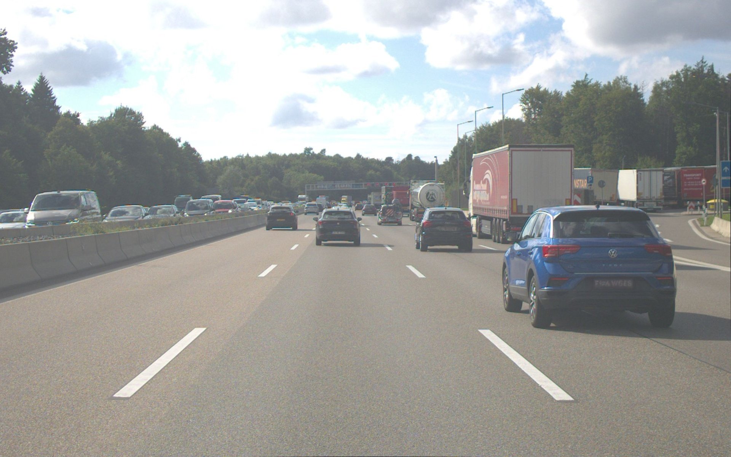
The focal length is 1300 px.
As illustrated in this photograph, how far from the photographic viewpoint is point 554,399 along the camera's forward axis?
1030cm

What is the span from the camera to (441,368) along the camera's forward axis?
12.5 m

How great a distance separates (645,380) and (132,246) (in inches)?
1041

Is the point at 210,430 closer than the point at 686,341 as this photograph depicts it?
Yes

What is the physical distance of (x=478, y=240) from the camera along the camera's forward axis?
42.6 m

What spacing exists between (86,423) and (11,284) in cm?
1424

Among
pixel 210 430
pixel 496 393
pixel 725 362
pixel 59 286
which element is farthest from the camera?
pixel 59 286

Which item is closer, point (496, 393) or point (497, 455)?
point (497, 455)

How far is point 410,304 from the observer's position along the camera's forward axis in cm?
2014

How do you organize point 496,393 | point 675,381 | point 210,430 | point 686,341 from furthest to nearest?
point 686,341
point 675,381
point 496,393
point 210,430

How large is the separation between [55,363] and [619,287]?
20.3ft

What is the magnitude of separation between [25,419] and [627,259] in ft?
24.9

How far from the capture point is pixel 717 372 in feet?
40.0

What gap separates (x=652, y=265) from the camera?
1453 cm

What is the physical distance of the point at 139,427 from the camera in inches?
356

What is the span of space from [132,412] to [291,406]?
3.99 ft

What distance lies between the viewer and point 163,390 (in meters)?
10.9

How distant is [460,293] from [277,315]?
5721 mm

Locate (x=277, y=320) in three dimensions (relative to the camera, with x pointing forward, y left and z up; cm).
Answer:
(1755, 115, -128)

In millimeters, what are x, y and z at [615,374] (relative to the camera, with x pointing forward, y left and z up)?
(12045, -2335, -1378)

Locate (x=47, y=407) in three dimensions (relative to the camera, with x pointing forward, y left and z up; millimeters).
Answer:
(9910, 2397, -1386)

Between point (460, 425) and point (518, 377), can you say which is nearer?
point (460, 425)

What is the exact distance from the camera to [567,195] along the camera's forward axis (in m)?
49.7
